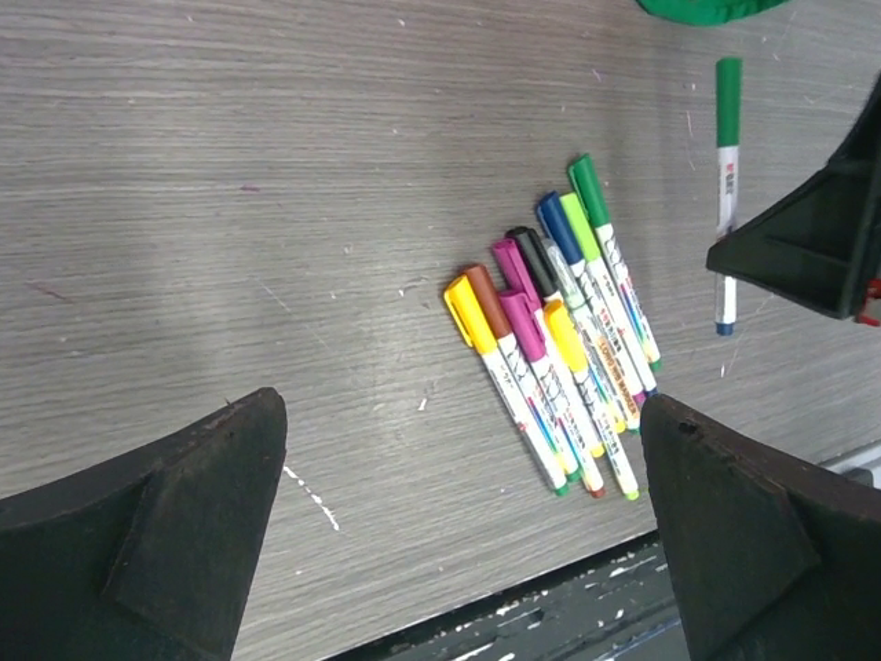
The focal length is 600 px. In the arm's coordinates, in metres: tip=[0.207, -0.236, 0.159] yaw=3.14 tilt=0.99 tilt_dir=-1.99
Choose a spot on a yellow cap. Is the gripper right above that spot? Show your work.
Yellow cap: pixel (460, 299)
Spot straight below the gripper: (300, 372)
Error right in the image ≈ 0.078 m
Error up in the image ≈ 0.035 m
Image right, in the arm's axes = (cos(yaw), sin(yaw)) = (cos(3.14), sin(3.14)) = (-1.000, 0.002)
Image up, in the arm's axes = (-sin(yaw), cos(yaw)) = (-0.002, -1.000)
Move = error right × image right + error up × image up = 0.078 × (-1.000, 0.002) + 0.035 × (-0.002, -1.000) = (-0.078, -0.035) m
New position = tip + move = (0.207, -0.236) + (-0.078, -0.035) = (0.129, -0.271) m
Distance to move = √((-0.078)² + (-0.035)²) = 0.085 m
Lined up (within 0.02 m)? 0.085 ≥ 0.02, so no
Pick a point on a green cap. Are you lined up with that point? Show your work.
Green cap: pixel (581, 172)
Spot straight below the gripper: (300, 372)
Error right in the image ≈ 0.154 m
Error up in the image ≈ 0.108 m
Image right, in the arm's axes = (cos(yaw), sin(yaw)) = (cos(3.14), sin(3.14)) = (-1.000, 0.002)
Image up, in the arm's axes = (-sin(yaw), cos(yaw)) = (-0.002, -1.000)
Move = error right × image right + error up × image up = 0.154 × (-1.000, 0.002) + 0.108 × (-0.002, -1.000) = (-0.154, -0.108) m
New position = tip + move = (0.207, -0.236) + (-0.154, -0.108) = (0.053, -0.344) m
Distance to move = √((-0.154)² + (-0.108)²) = 0.188 m
Lined up (within 0.02 m)? 0.188 ≥ 0.02, so no
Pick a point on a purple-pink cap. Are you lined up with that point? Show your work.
Purple-pink cap: pixel (512, 299)
Spot straight below the gripper: (300, 372)
Error right in the image ≈ 0.106 m
Error up in the image ≈ 0.035 m
Image right, in the arm's axes = (cos(yaw), sin(yaw)) = (cos(3.14), sin(3.14)) = (-1.000, 0.002)
Image up, in the arm's axes = (-sin(yaw), cos(yaw)) = (-0.002, -1.000)
Move = error right × image right + error up × image up = 0.106 × (-1.000, 0.002) + 0.035 × (-0.002, -1.000) = (-0.106, -0.035) m
New position = tip + move = (0.207, -0.236) + (-0.106, -0.035) = (0.101, -0.271) m
Distance to move = √((-0.106)² + (-0.035)²) = 0.112 m
Lined up (within 0.02 m)? 0.112 ≥ 0.02, so no
